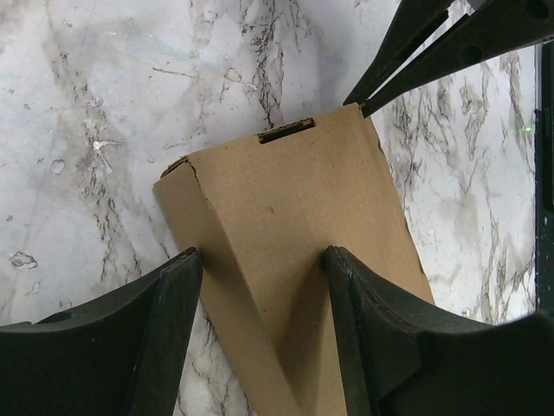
[request] How far back from the lens is the spot at (496, 252) (mm)? Just the number.
[reply] 308
[request] What's the camera's distance to the spot at (485, 139) (mm)? Just the number.
[reply] 314
[request] Please report the distance between the lens and the spot at (101, 240). In mm, please. Just the number.
[reply] 153
[request] Depth reading at the spot at (315, 45) (mm)? Just the number.
[reply] 223
[request] Pick the farther one: the spot at (409, 322) or the spot at (163, 393).
[reply] spot at (163, 393)
[request] depth of the spot at (354, 70)
In mm, please. Just the number.
[reply] 238
[request] Please determine how far apart the spot at (409, 322) and the spot at (354, 70) are. In mm, please. Just the number.
[reply] 210
